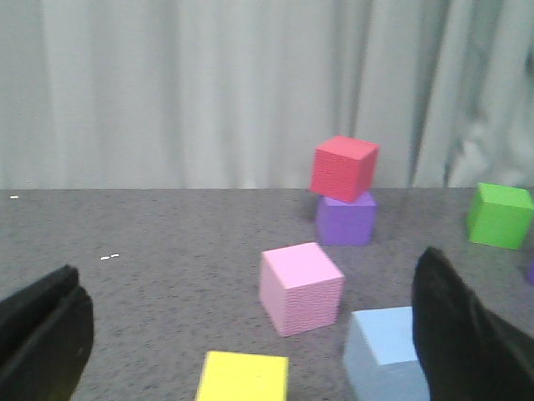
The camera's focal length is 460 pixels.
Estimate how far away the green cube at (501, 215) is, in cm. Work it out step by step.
Real size ≈ 8.1 cm
Endpoints: (496, 246), (506, 186)
Size in pixels = √((506 − 496)² + (246 − 186)²) = 61 px
Distance from the camera = focal length × real size ÷ size in pixels = 460 × 8.1 ÷ 61 = 61.1 cm
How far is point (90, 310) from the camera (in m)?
0.093
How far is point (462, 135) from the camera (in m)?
0.733
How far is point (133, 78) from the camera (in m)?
0.628
